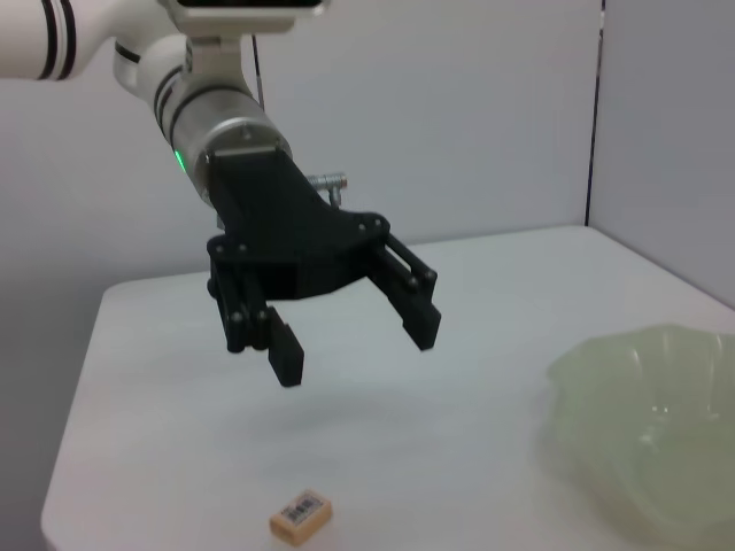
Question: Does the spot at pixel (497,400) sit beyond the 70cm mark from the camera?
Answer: no

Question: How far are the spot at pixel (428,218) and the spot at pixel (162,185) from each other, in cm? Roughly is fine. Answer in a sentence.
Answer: The segment joining the spot at pixel (428,218) and the spot at pixel (162,185) has a length of 32cm.

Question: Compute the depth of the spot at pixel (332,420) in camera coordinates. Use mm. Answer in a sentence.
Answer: Seen from the camera, the spot at pixel (332,420) lies at a depth of 527mm.

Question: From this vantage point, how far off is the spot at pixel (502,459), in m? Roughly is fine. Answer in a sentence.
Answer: The camera sees the spot at pixel (502,459) at a depth of 0.48m.

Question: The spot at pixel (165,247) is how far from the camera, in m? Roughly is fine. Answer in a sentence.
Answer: Looking through the camera, the spot at pixel (165,247) is about 0.82m away.

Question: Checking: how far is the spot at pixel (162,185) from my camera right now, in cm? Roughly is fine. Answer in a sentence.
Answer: Relative to the camera, the spot at pixel (162,185) sits at a depth of 79cm.

